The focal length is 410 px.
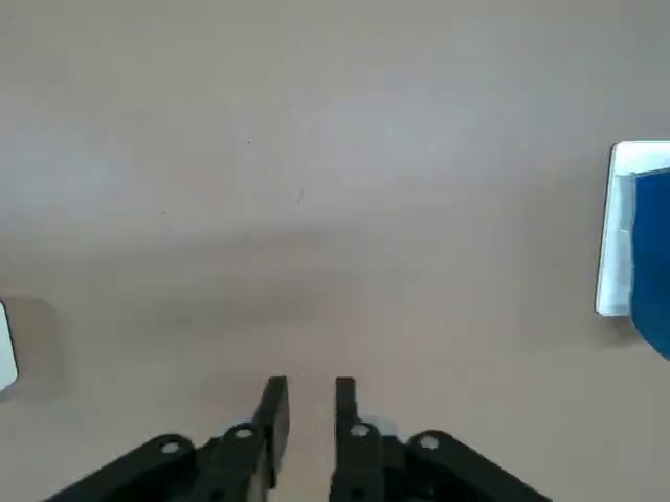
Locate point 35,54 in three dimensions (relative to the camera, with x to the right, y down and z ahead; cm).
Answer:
(-39.1, -25.7, 52.3)

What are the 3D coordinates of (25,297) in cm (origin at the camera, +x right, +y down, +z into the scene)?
(-44.9, 6.5, 58.1)

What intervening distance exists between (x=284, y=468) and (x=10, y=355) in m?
0.44

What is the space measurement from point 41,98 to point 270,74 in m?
0.31

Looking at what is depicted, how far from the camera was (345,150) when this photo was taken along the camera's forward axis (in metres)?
0.54

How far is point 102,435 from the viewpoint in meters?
0.62

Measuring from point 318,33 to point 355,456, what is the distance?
0.53 m

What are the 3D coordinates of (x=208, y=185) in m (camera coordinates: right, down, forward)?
(-0.173, -0.091, 0.550)

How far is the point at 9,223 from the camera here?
0.56 meters

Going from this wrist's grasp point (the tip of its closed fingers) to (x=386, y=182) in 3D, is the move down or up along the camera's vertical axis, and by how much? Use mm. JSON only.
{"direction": "up", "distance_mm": 149}

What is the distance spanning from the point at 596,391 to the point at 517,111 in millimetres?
424

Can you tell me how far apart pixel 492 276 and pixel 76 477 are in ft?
2.32

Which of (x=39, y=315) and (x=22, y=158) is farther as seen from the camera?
(x=39, y=315)

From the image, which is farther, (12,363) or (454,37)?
(12,363)

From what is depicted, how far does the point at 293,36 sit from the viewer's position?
0.52 metres

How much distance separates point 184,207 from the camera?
21.88 inches

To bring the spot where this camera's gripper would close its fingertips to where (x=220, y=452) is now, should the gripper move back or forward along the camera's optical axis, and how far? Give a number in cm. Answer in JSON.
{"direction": "back", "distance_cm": 5.5}

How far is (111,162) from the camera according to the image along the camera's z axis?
0.55 metres

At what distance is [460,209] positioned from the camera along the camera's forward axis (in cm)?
55.1

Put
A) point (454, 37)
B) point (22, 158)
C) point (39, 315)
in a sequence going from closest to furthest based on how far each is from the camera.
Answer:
1. point (454, 37)
2. point (22, 158)
3. point (39, 315)

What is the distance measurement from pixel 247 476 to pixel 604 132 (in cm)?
61.3

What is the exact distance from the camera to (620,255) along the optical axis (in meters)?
0.55

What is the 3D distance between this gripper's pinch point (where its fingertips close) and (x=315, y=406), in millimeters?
485

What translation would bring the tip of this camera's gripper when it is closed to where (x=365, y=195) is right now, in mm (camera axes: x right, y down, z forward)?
(48, -133, 395)

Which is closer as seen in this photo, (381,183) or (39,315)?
(381,183)

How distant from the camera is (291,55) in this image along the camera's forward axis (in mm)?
520

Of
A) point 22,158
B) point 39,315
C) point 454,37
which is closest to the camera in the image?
point 454,37
